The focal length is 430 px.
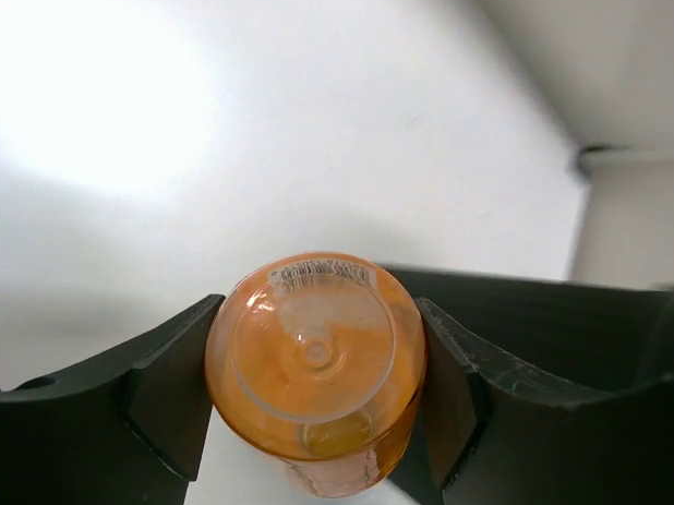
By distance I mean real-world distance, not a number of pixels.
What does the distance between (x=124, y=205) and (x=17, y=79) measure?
0.295ft

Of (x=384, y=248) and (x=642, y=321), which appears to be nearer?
(x=642, y=321)

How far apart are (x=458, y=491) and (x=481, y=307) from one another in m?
0.239

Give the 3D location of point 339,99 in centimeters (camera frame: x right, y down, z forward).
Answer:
(0.3, -14.4, 40.6)

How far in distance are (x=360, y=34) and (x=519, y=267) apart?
48.8 centimetres

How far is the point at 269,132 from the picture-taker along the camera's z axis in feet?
1.175

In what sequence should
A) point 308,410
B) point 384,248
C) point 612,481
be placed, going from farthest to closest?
point 384,248 → point 308,410 → point 612,481

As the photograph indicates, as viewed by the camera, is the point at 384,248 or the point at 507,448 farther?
the point at 384,248

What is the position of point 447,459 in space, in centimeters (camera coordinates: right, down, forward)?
(2.7, 5.0, 10.1)

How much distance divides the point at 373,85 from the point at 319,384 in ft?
1.270

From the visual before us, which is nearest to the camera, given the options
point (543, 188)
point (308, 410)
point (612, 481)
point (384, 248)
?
point (612, 481)

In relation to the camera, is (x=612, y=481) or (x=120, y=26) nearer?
(x=612, y=481)

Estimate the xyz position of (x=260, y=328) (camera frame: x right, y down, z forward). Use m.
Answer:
(-0.021, 0.020, 0.114)

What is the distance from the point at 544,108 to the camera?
712 millimetres

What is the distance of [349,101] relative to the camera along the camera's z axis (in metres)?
0.414

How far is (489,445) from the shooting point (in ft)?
0.244

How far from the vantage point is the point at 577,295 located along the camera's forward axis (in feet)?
0.906

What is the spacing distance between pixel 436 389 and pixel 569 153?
33.39 inches

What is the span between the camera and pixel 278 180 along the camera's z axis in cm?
37.0

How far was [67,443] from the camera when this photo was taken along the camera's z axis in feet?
0.206

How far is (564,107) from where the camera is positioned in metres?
0.726

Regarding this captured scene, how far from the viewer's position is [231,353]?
111mm

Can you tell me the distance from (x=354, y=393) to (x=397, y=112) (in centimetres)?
41.0
